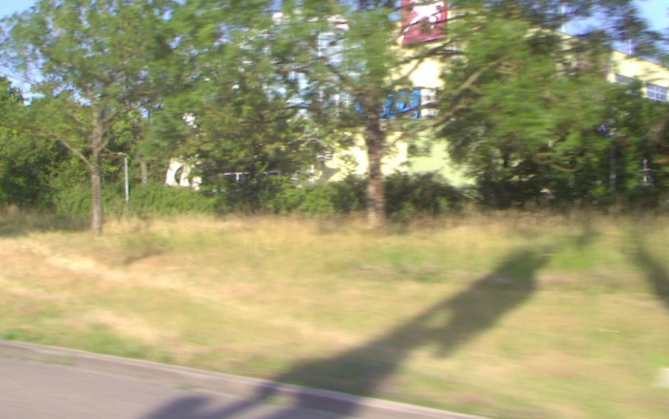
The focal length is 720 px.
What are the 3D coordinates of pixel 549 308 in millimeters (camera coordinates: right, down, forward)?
(2668, 1194, 9263)

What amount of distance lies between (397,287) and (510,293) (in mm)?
1580

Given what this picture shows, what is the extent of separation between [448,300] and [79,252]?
30.5 ft

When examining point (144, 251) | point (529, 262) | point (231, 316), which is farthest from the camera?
point (144, 251)

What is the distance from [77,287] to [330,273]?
13.5 ft

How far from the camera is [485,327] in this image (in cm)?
841

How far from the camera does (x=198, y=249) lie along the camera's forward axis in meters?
14.8

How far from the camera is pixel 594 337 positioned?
7.42 m

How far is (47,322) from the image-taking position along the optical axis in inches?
336

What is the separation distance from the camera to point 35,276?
43.3 feet

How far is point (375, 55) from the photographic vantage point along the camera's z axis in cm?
1267

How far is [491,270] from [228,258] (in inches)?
196

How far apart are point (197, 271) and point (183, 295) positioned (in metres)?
2.19

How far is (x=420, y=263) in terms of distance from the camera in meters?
10.9

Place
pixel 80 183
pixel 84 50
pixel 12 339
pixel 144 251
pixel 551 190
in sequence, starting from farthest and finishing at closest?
pixel 80 183
pixel 551 190
pixel 84 50
pixel 144 251
pixel 12 339

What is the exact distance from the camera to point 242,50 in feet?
43.2

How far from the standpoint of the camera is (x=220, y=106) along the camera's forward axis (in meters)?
17.2

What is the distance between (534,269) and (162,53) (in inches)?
441

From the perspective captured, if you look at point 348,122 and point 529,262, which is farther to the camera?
point 348,122

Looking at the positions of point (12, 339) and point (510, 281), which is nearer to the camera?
point (12, 339)

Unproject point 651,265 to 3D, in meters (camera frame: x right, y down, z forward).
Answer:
(4.47, 0.77, 10.64)

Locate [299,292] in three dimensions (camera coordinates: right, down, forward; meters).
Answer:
(-0.55, 1.19, 10.79)

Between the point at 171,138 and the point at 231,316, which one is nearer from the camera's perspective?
the point at 231,316
